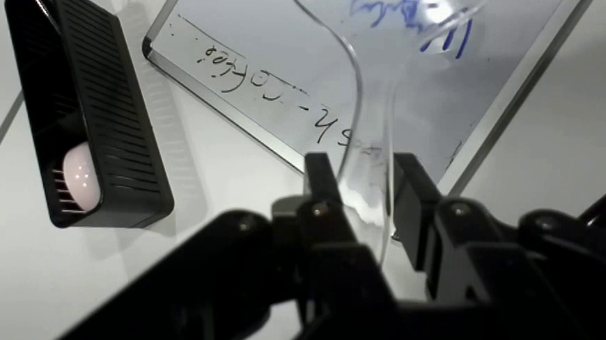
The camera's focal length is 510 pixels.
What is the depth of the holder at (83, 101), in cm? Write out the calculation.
True size ≈ 11.2 cm
Opposite edges: (27, 112), (139, 88)
Size in the image = √((139 - 27)² + (112 - 88)²) = 115 px
Distance from the camera = focal length · true size / size in the image = 510 · 11.2 / 115 = 49.7 cm
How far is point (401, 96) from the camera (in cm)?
42.6
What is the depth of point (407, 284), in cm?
40.0
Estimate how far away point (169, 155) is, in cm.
51.8
